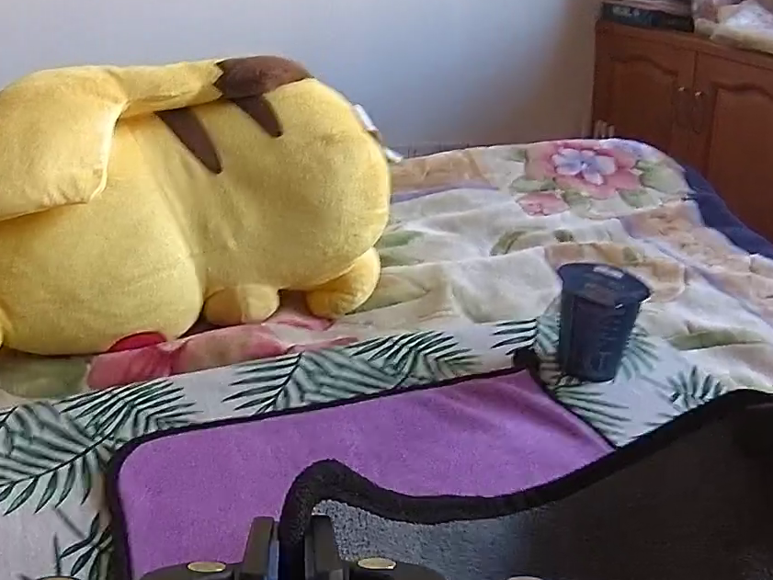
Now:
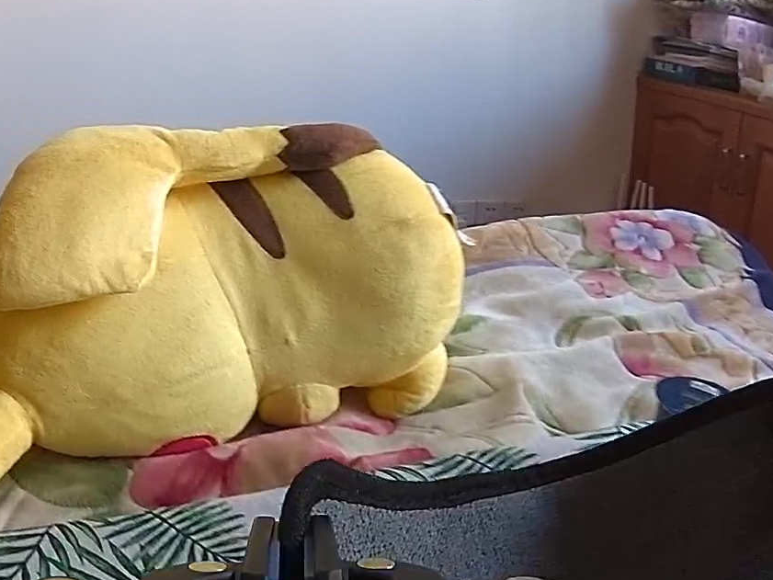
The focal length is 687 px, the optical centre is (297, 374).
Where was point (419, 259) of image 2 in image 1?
[344, 170]
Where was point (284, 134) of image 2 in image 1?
[219, 66]
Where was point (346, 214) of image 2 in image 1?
[276, 132]
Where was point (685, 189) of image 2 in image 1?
[645, 128]
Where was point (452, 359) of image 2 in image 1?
[387, 268]
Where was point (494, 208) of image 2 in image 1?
[455, 150]
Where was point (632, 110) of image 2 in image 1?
[591, 53]
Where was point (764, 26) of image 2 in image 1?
out of view
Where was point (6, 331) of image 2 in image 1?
out of view
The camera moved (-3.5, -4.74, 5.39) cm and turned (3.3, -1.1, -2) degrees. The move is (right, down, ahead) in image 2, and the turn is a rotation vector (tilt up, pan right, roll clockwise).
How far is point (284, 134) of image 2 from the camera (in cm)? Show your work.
In image 1: (219, 66)
Lens distortion: too large to triangulate
Depth ≈ 46.5 cm
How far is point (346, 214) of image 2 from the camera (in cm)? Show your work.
In image 1: (276, 132)
Lens distortion: too large to triangulate
Depth ≈ 47.1 cm
